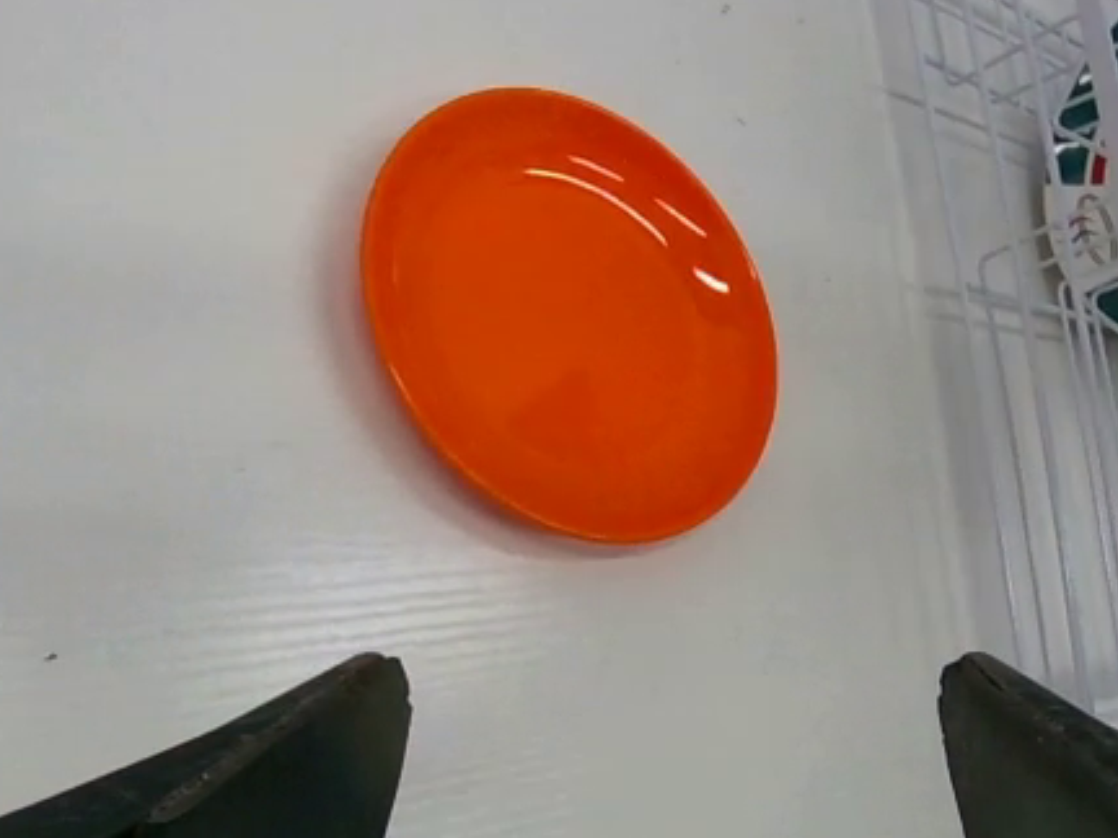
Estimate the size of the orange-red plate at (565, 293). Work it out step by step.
Physical span ≈ 14.8 cm
Edge pixels: (462, 99), (678, 532)
Span in the image = sqrt((678 - 462)^2 + (532 - 99)^2) = 484 px
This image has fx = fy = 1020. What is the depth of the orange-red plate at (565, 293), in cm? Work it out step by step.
Distance = focal length * physical span / span in the image = 1020 * 14.8 / 484 = 31.2 cm
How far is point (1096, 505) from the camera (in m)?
0.502
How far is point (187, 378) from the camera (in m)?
0.255
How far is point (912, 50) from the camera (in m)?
0.489
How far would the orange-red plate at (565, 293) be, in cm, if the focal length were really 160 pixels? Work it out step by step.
Distance = focal length * physical span / span in the image = 160 * 14.8 / 484 = 4.9 cm
